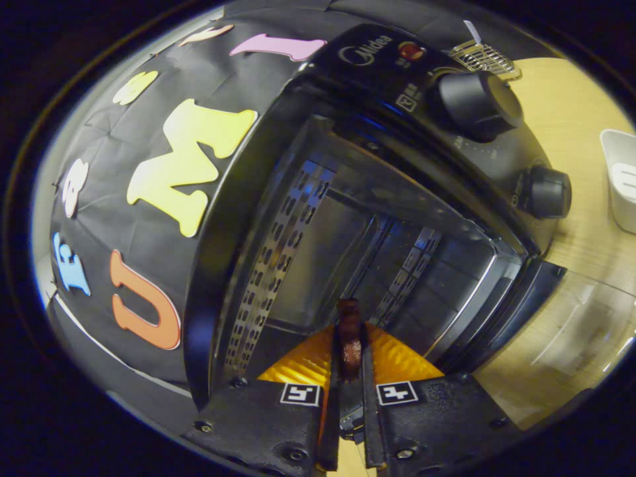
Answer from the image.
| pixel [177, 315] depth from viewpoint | 49.3 cm |
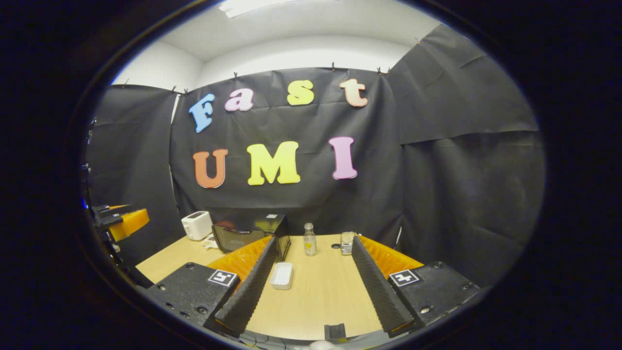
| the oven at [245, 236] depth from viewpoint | 63.3 cm |
